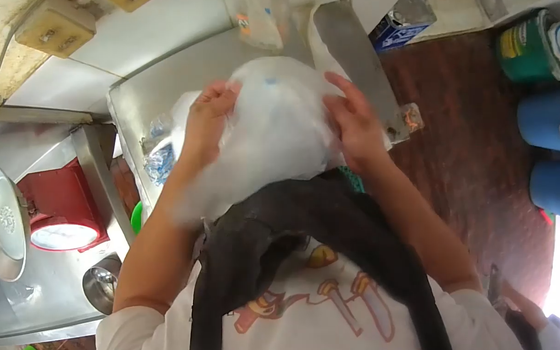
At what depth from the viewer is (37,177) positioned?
49.3 centimetres

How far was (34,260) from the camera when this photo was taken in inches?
28.57

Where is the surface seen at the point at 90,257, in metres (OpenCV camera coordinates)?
(-0.578, 0.240, 0.701)

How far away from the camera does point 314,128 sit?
32.7 cm

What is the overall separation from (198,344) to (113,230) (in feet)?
2.067

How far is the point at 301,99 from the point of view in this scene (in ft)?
1.028

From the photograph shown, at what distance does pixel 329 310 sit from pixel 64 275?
38.10 inches

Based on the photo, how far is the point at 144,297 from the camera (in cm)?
32.7

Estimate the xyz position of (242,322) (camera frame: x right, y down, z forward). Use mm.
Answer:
(-28, 115, 201)

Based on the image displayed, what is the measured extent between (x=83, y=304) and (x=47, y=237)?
33.1 centimetres

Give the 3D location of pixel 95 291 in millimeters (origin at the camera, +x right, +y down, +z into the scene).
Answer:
(-550, 337, 665)

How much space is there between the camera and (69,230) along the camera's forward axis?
601 mm

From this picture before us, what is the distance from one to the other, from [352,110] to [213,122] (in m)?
0.198

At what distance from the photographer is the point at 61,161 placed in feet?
2.138

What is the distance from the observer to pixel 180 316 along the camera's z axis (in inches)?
8.59

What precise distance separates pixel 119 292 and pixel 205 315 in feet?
0.689

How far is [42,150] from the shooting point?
2.382ft

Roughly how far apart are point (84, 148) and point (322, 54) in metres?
0.668
